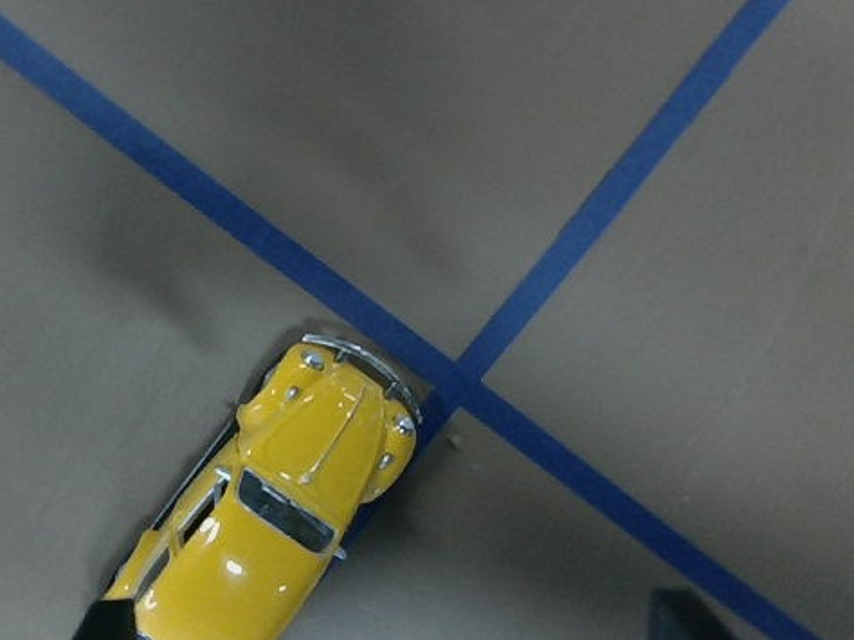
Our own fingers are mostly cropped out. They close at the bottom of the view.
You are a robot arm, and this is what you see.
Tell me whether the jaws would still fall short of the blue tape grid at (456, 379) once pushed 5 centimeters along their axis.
Yes
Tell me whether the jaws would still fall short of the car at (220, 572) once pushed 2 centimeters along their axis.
Yes
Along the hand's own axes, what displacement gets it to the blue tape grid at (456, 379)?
3 centimeters to the right, 3 centimeters up and 8 centimeters forward
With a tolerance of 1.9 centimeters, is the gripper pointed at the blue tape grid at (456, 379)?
No
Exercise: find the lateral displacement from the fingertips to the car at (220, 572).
4 centimeters to the left
